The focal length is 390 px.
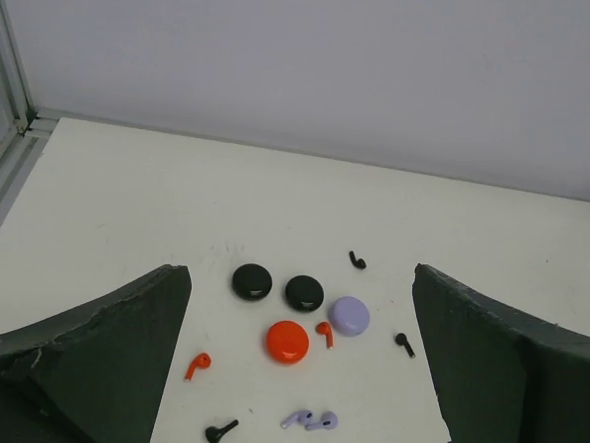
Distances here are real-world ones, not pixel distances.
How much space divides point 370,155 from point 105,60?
0.461 metres

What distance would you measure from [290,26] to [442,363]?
0.536 metres

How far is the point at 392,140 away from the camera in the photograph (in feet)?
2.324

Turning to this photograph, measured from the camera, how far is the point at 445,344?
0.114 m

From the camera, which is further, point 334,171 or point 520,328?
point 334,171

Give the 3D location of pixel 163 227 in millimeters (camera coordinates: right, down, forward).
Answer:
(-170, 8, 504)

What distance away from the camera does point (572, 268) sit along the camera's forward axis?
673mm

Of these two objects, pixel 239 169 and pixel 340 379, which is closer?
pixel 340 379

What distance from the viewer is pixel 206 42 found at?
1.815 ft

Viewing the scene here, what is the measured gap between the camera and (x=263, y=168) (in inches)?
24.99

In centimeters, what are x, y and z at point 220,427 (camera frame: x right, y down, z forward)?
(-7.1, 19.6, 36.5)

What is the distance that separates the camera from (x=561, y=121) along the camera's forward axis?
2.312ft

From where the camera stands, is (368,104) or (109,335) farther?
(368,104)

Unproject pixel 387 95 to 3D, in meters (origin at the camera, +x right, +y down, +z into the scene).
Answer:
(0.152, -0.206, 0.639)

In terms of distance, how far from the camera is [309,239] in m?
0.556

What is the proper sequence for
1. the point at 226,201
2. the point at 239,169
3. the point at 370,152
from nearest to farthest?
the point at 226,201, the point at 239,169, the point at 370,152

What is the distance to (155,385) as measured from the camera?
0.120 meters

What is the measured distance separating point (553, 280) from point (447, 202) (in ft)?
0.704

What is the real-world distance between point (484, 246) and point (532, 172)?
26.8 centimetres

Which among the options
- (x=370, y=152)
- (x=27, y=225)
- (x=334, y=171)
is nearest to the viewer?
(x=27, y=225)

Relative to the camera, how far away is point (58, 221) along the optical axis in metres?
0.469

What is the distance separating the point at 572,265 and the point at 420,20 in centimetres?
49.8
